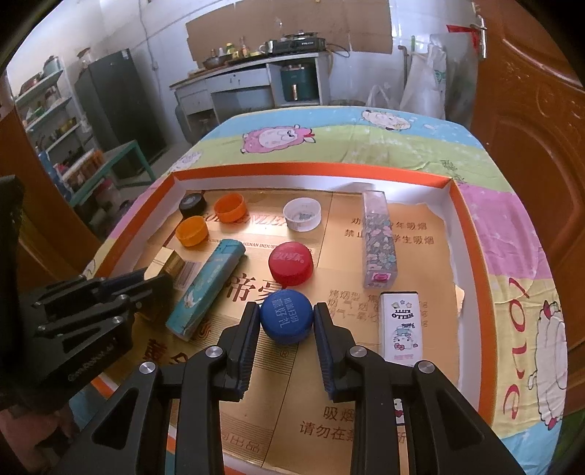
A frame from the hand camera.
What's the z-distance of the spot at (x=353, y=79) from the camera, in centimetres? Estimated at 134.3 cm.
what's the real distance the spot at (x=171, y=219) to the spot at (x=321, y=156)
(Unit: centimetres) That's roughly 19.1 cm.
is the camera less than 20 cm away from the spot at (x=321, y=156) nope
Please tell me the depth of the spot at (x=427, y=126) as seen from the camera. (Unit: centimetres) It's about 30.3 cm away.
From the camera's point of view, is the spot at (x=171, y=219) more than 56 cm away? nope
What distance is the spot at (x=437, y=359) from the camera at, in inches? Estimated at 4.0 in.
